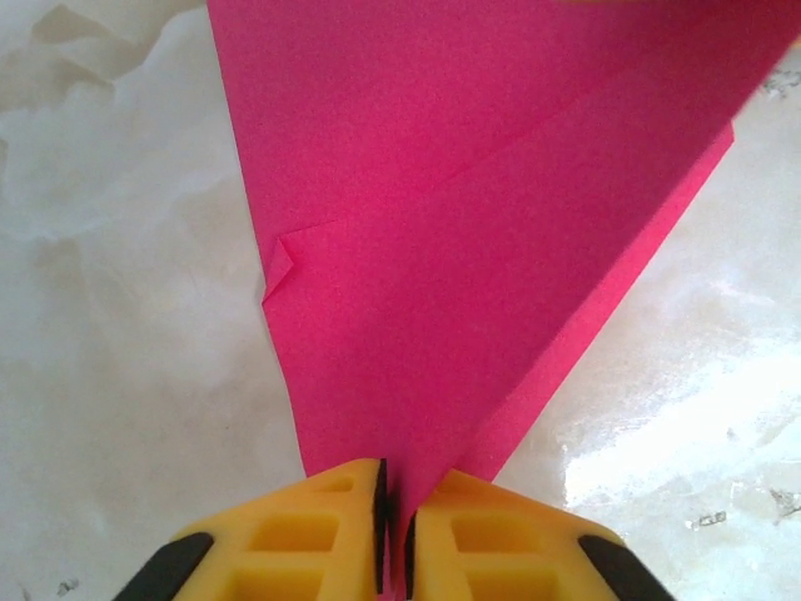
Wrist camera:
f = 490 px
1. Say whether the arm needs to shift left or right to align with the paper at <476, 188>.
The paper at <476, 188>? right.
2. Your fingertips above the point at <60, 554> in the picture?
Yes.
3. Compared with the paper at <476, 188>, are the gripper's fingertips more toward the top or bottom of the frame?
The gripper's fingertips are nearer the bottom of the frame than the paper at <476, 188>.
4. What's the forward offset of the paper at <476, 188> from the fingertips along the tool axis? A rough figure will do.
The paper at <476, 188> is 1 inch ahead.
